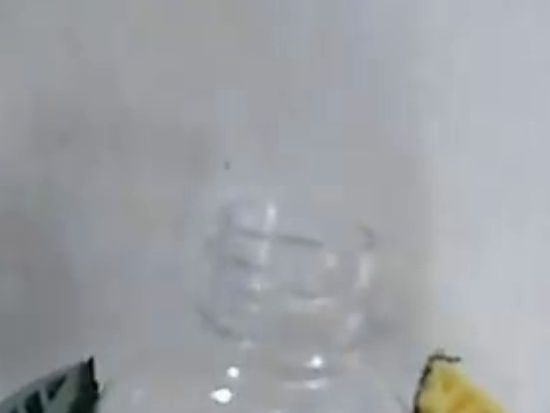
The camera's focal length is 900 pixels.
- Estimate the real-world distance between the spot at (58, 256) and the spot at (399, 328). I need it in cm. A rough figure will do. Just the number.
= 5
- depth from camera for the spot at (158, 188)
I need it in cm. A rough figure will do. Just the number.
= 12
- How far away from the viewer does the spot at (399, 328) sit? I need it in cm. A rough figure will do. Just the number.
= 13
- So is the spot at (58, 256) further from the camera than 30 centimeters, would you say?
= no
- Tell me the distance from the viewpoint to the spot at (547, 374). I need it in cm. A rough figure will do. Just the number.
= 13
- I'd like to know the distance between the spot at (415, 152) and the spot at (158, 188). I need it in cm. A rough figure will do. Just the number.
= 4
